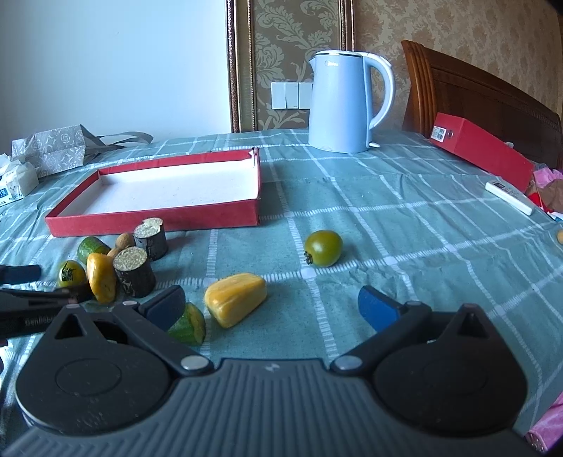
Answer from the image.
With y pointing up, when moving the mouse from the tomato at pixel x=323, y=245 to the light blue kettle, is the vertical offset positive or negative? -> positive
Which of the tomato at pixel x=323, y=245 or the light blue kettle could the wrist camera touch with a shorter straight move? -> the tomato
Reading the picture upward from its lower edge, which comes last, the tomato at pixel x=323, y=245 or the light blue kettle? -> the light blue kettle
